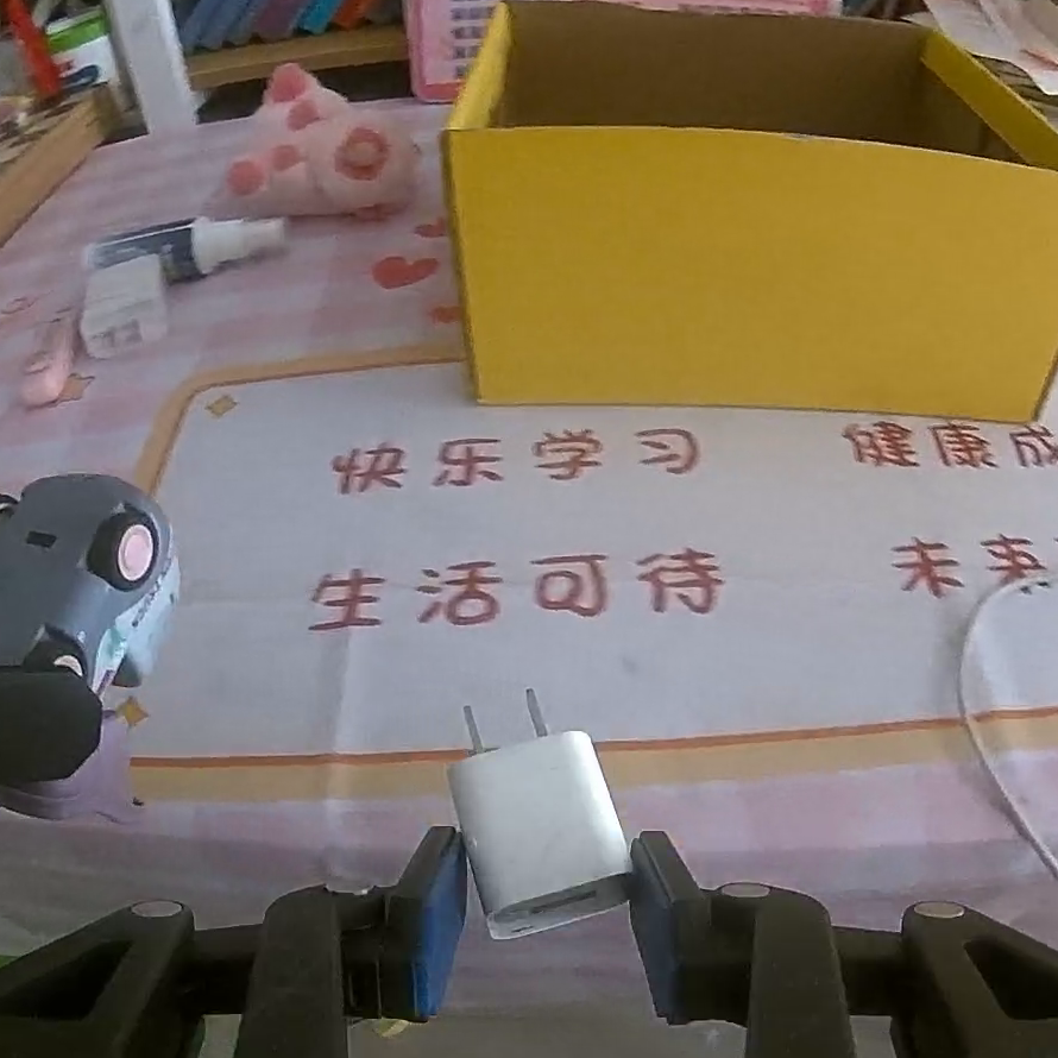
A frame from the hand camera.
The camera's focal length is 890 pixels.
- Suppose a lens blur is added that grows stronger with distance from the camera. Which of the white adapter or the white plug charger would be more blurred? Format: JSON
- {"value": "the white adapter"}
- Suppose a caption reads 'the small spray bottle at pixel x=216, y=246 appears on the right side of the white plug charger'. Is the caption in error? Format: JSON
- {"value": "yes"}
- Facing the camera, which way do I nudge the pink plush so it gets nearer the white plug charger, my left or right? Format: JSON
- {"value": "left"}
- To back away from the white adapter, should the gripper move toward the right or left side of the image? Format: JSON
- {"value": "right"}
- Would light from a torch held at the pink plush have to travel right or left across the picture to reach the white adapter? Format: JSON
- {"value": "left"}
- Sharing only one half of the picture, right or left, which half would mostly leave out the small spray bottle at pixel x=216, y=246? Format: JSON
- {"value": "right"}
